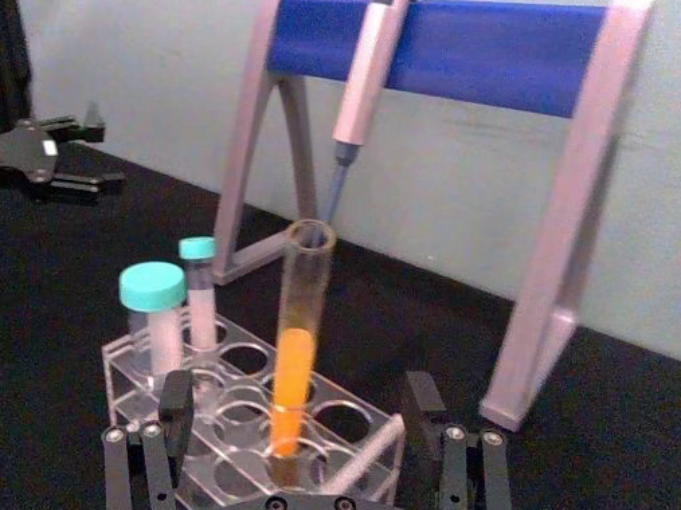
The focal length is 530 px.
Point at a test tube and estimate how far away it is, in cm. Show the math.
Position in the image: (195, 250)
Endpoints: (196, 236), (199, 348)
Apparent size = √((199 - 196)² + (348 - 236)²) = 112 px
Real size ≈ 6.9 cm
Distance from the camera = focal length × real size / apparent size = 530 × 6.9 / 112 = 32.7 cm
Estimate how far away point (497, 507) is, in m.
0.116
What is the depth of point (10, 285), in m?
0.507
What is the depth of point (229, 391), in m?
0.302
